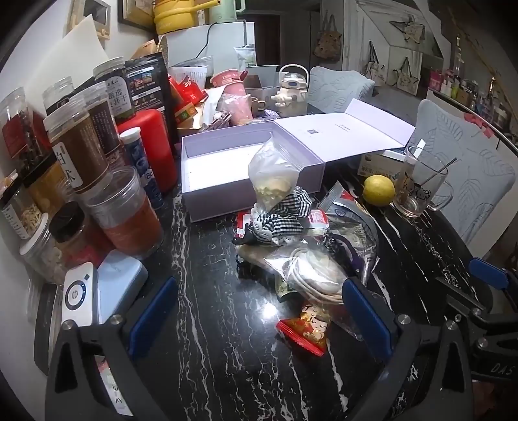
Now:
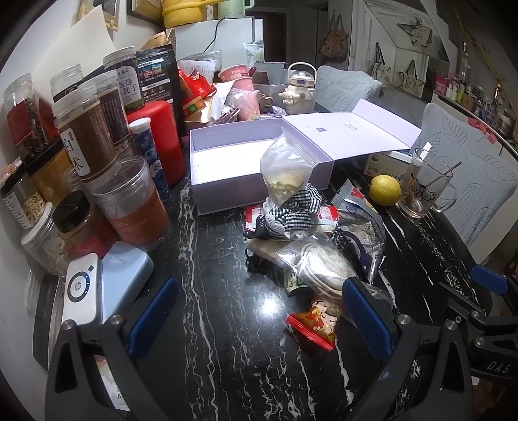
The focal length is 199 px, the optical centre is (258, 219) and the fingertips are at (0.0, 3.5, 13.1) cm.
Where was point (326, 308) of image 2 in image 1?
[316, 313]
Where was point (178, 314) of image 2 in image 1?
[172, 320]
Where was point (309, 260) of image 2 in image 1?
[298, 265]
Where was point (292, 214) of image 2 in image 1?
[281, 220]
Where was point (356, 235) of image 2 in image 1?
[347, 238]
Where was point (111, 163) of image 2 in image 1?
[102, 174]
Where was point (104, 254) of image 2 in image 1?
[100, 263]
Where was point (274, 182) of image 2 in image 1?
[261, 188]
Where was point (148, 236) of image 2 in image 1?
[142, 245]
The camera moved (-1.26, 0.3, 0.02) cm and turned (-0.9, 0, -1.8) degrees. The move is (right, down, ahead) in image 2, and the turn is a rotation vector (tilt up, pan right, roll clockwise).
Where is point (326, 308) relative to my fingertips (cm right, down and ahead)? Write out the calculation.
Same point in image 1: (316, 313)
Lens distortion: too large to triangulate
Depth by eye ≈ 16.6 cm
Right of the camera ≈ 6.5 cm
Down from the camera ≈ 8.4 cm
Offset = (right, down, depth) − fingertips = (6.5, 8.4, 16.6) − (0.0, 3.5, 13.1) = (6.5, 4.9, 3.5) cm
Between the fingers? no
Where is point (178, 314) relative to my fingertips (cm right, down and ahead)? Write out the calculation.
Same point in image 1: (172, 320)
Lens distortion: too large to triangulate
Depth by eye ≈ 19.4 cm
Right of the camera ≈ -9.0 cm
Down from the camera ≈ 10.8 cm
Offset = (right, down, depth) − fingertips = (-9.0, 10.8, 19.4) − (0.0, 3.5, 13.1) = (-9.0, 7.3, 6.3) cm
Between the fingers? no
